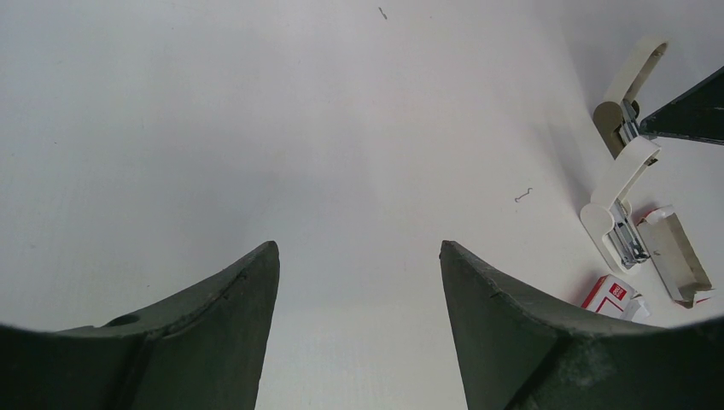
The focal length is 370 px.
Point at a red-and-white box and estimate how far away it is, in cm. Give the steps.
Location: (614, 299)
Edge pixels: (593, 288), (644, 317)
Apparent size = √((644 − 593)² + (317 − 288)²) = 59 px
Real size ≈ 4.0 cm
Depth = focal length × real size ÷ apparent size = 370 × 4.0 ÷ 59 = 25.1 cm
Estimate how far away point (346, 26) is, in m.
0.291
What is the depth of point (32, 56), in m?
0.215
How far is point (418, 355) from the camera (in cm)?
22.4
